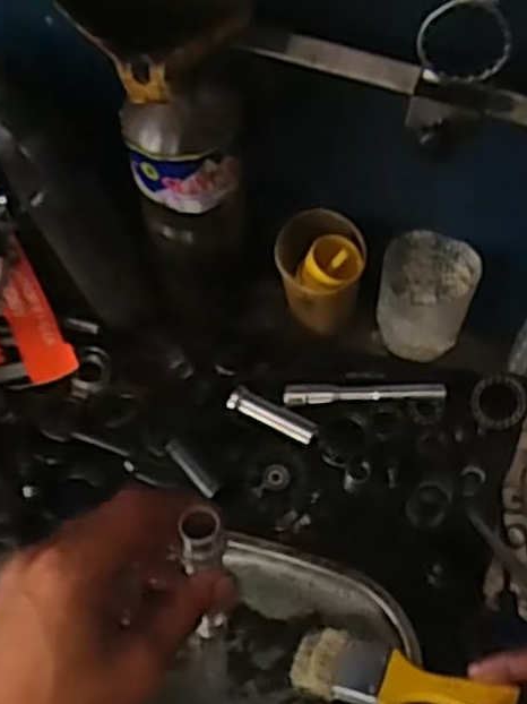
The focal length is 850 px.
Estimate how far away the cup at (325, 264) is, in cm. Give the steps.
Edge pixels: (320, 208), (320, 335)
True size ~ 9.9 cm
Size in pixels = 335 - 208 = 127 px
Distance = focal length * true size / size in pixels = 850 * 9.9 / 127 = 66.3 cm
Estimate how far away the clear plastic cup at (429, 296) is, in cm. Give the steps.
Edge pixels: (426, 229), (426, 362)
True size ~ 10.5 cm
Size in pixels = 362 - 229 = 133 px
Distance = focal length * true size / size in pixels = 850 * 10.5 / 133 = 67.1 cm
